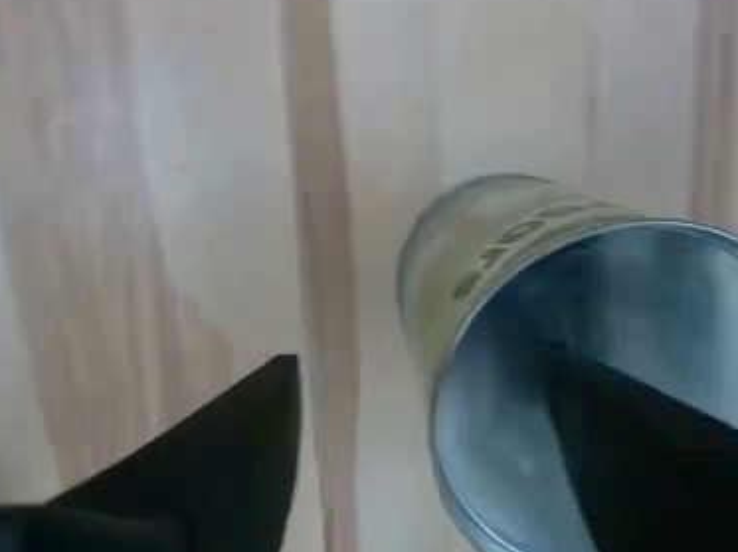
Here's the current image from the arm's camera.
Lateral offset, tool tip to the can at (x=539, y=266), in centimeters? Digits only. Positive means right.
2.0

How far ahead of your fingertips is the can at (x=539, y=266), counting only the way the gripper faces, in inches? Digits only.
0.3

